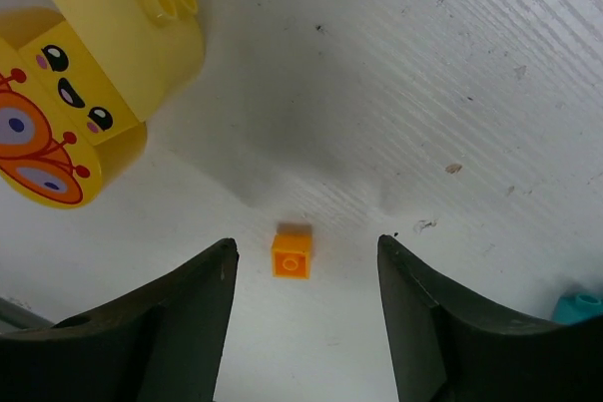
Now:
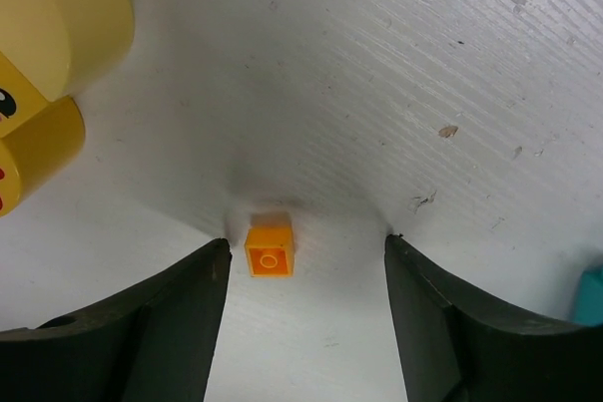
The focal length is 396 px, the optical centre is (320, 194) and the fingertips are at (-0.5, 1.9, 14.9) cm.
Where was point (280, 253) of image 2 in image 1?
[300, 258]
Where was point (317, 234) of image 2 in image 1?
[334, 245]
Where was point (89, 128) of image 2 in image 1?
[150, 138]
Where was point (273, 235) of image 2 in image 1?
[296, 242]
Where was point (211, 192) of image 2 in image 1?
[247, 201]
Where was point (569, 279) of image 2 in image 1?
[548, 302]
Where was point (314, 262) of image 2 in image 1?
[328, 269]
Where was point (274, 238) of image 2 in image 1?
[296, 245]
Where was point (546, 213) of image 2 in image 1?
[531, 244]
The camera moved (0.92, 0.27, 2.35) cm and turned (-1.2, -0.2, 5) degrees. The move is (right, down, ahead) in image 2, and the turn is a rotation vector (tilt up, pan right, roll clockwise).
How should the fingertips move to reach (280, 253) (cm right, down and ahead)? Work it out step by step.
Match in image 1: (300, 258)
Lens distortion: small
With the camera's turn undone = (300, 258) rotated by (1.2, 0.2, -5) degrees = (307, 251)
Shift in x = 307 - 280 = 27 px
Pixels from centre = 307 - 320 = -13 px
Depth = (focal length * move right - pixels from centre * move ahead) / shift = (396 * 0.92 - (-13) * 2.35) / 27 = (364.32 - (-30.55)) / 27 = 394.87 / 27 = 14.6 cm
Right of the camera = (x - centre x) * depth / focal length = (280 - 320) * 14.6 / 396 = -1.5 cm
Down from the camera = (y - centre y) * depth / focal length = (253 - 194) * 14.6 / 396 = 2.2 cm
From the fingertips = (right, down, depth) - fingertips = (-1.5, 2.2, 14.6) - (-0.5, 1.9, 14.9) = (-1.0, 0.3, -0.3) cm
Between the fingers? yes
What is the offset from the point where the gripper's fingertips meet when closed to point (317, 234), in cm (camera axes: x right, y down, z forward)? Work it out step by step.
Match in image 1: (334, 245)
Lens distortion: small
With the camera's turn undone = (334, 245) rotated by (1.2, 0.2, -5) degrees = (339, 235)
Shift in x = 339 - 317 = 22 px
Pixels from centre = 339 - 320 = 19 px
Depth = (focal length * move right - pixels from centre * move ahead) / shift = (396 * 0.92 - 19 * 2.35) / 22 = (364.32 - 44.65) / 22 = 319.67 / 22 = 14.5 cm
Right of the camera = (x - centre x) * depth / focal length = (317 - 320) * 14.5 / 396 = -0.1 cm
Down from the camera = (y - centre y) * depth / focal length = (234 - 194) * 14.5 / 396 = 1.5 cm
From the fingertips = (right, down, depth) - fingertips = (-0.1, 1.5, 14.5) - (-0.5, 1.9, 14.9) = (0.4, -0.4, -0.4) cm
Between the fingers? yes
